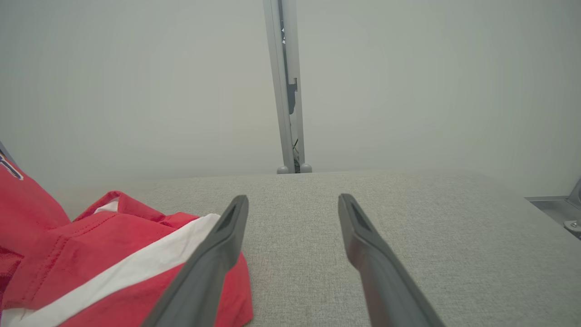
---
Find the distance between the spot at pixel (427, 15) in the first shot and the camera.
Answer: The spot at pixel (427, 15) in the first shot lies at roughly 20.5 inches from the camera.
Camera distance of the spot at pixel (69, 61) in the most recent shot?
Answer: Looking through the camera, the spot at pixel (69, 61) in the most recent shot is about 23.4 inches away.
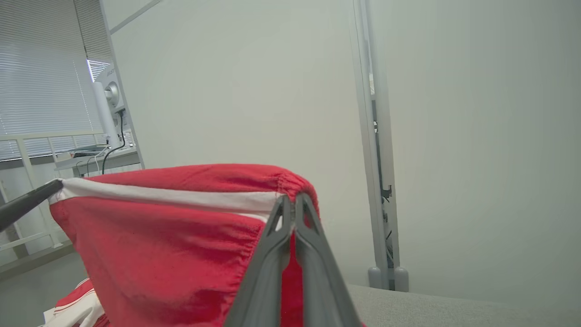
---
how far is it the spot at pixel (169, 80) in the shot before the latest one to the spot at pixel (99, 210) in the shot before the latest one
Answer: The Euclidean distance from the spot at pixel (169, 80) in the shot before the latest one to the spot at pixel (99, 210) in the shot before the latest one measures 20.8 inches.
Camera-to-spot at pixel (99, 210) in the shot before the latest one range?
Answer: In camera coordinates, the spot at pixel (99, 210) in the shot before the latest one has a depth of 8.7 inches.
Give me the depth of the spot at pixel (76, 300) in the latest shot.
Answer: The distance between the camera and the spot at pixel (76, 300) in the latest shot comes out to 16.7 inches.
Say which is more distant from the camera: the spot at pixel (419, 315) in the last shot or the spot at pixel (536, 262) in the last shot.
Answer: Between the spot at pixel (536, 262) in the last shot and the spot at pixel (419, 315) in the last shot, the one that lies farther from the camera is the spot at pixel (536, 262) in the last shot.
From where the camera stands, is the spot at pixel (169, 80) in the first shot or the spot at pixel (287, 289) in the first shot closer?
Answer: Weighing the spot at pixel (169, 80) in the first shot against the spot at pixel (287, 289) in the first shot for camera distance, the nearer is the spot at pixel (287, 289) in the first shot.
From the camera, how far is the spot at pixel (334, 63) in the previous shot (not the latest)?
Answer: The distance from the camera to the spot at pixel (334, 63) in the previous shot (not the latest) is 23.1 inches.
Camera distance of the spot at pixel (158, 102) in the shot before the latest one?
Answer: Relative to the camera, the spot at pixel (158, 102) in the shot before the latest one sits at a depth of 25.5 inches.
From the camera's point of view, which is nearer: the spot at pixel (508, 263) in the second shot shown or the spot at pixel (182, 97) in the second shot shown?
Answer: Of the two, the spot at pixel (508, 263) in the second shot shown and the spot at pixel (182, 97) in the second shot shown, the one nearest the camera is the spot at pixel (508, 263) in the second shot shown.
